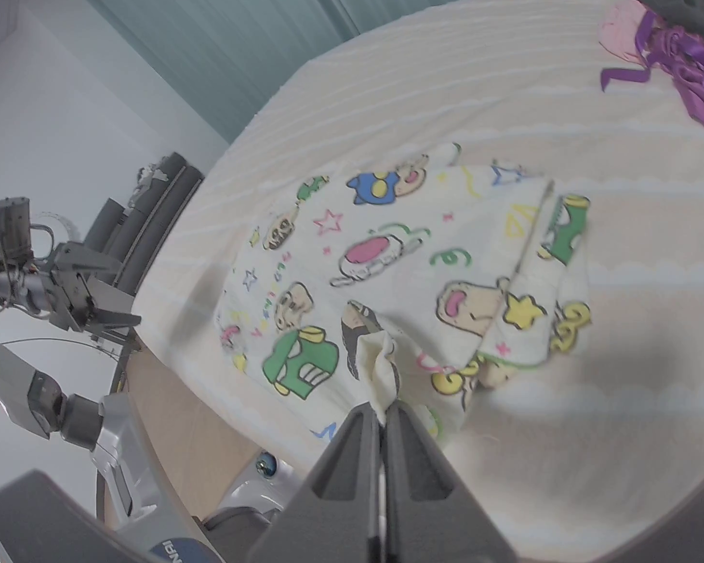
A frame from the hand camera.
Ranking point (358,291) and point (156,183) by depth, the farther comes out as point (156,183).
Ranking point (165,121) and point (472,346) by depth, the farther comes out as point (165,121).
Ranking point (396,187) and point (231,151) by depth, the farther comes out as point (231,151).
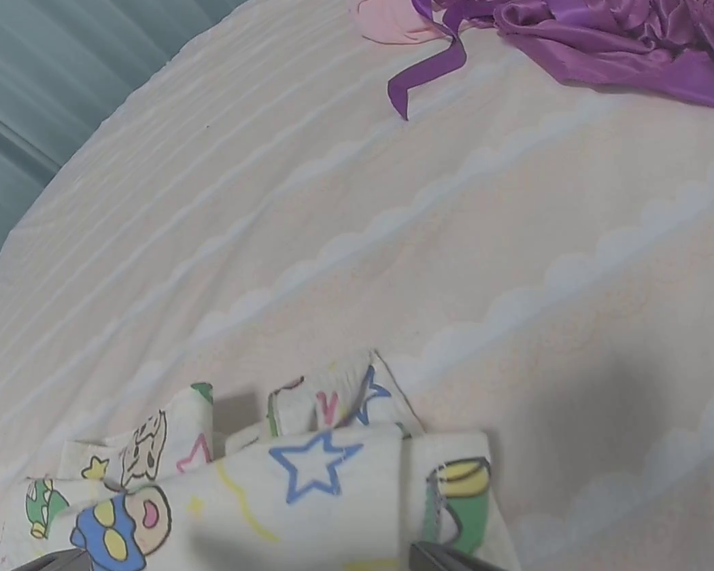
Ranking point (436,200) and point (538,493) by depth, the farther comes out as point (436,200).
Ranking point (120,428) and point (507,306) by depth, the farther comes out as point (120,428).
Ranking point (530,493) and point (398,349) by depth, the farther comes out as point (398,349).
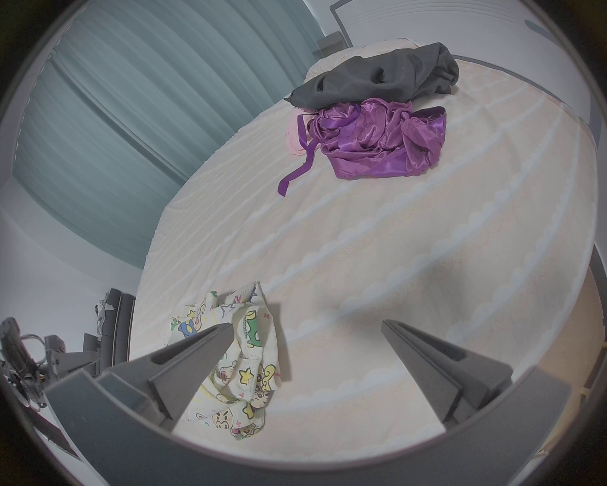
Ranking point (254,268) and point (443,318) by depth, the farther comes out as point (254,268).
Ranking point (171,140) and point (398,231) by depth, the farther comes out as point (171,140).
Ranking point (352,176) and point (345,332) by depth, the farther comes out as point (352,176).
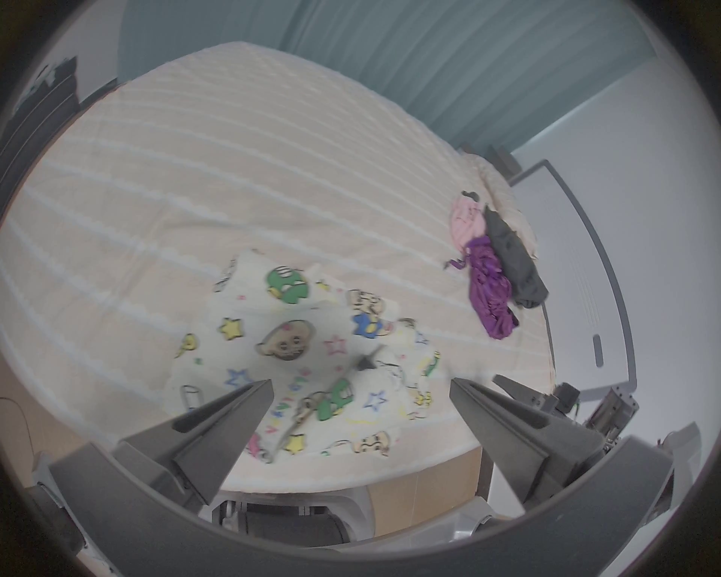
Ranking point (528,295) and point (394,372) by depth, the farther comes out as point (528,295).
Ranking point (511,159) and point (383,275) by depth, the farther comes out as point (511,159).
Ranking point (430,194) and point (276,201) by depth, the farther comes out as point (430,194).
